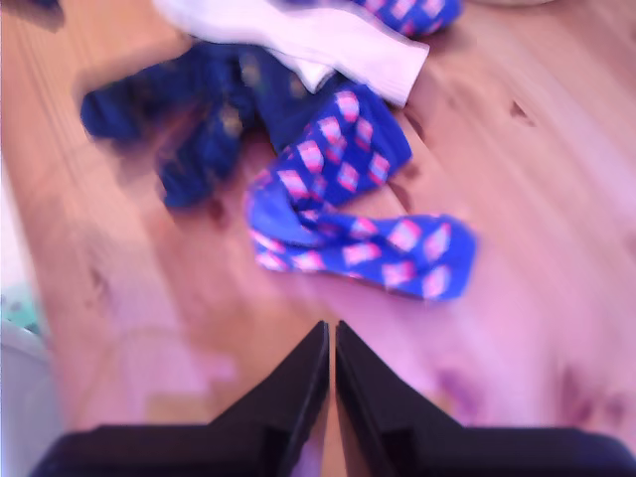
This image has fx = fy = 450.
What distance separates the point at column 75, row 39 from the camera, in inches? 16.9
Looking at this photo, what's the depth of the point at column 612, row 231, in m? 0.348
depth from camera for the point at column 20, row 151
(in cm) 37.6
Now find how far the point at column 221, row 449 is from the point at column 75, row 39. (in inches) 19.2
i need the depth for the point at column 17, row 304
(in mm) 322
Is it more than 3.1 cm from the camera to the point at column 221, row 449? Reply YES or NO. YES.
